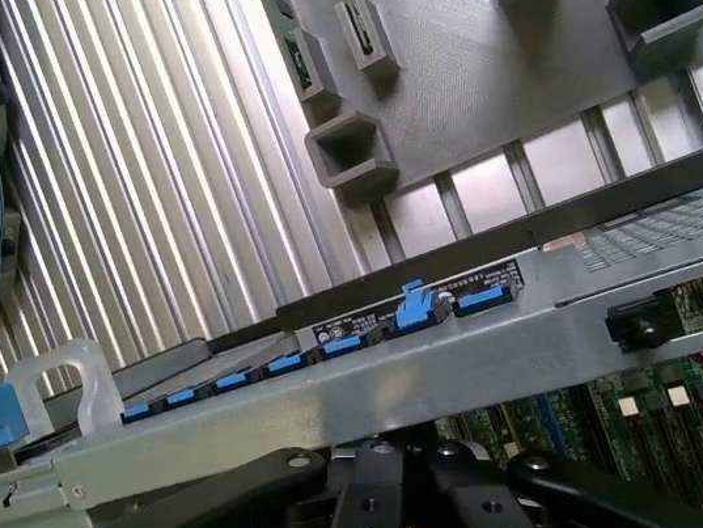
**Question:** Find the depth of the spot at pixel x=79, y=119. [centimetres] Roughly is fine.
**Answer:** Estimated at 36 centimetres.

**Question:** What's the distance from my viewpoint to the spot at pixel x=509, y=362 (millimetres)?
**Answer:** Maybe 108 millimetres.

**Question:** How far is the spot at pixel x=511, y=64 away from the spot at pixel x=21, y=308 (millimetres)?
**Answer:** About 392 millimetres, straight-line.

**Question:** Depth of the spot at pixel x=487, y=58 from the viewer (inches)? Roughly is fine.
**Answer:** Roughly 10 inches.

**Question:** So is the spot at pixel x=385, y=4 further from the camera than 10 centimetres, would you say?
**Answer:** yep

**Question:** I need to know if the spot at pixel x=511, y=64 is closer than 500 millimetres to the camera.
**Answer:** yep

